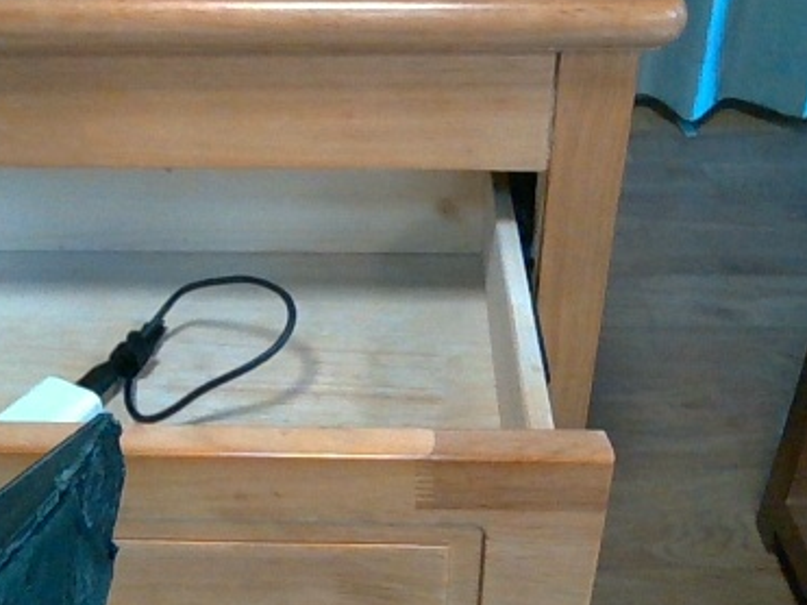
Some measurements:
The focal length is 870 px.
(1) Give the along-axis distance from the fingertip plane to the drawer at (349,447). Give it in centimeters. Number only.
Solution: 12.6
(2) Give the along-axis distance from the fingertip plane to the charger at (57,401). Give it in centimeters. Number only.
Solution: 24.3
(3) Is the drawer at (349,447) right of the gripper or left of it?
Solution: left
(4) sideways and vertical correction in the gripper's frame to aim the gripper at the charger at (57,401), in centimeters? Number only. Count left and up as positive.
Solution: +16.9, -20.4
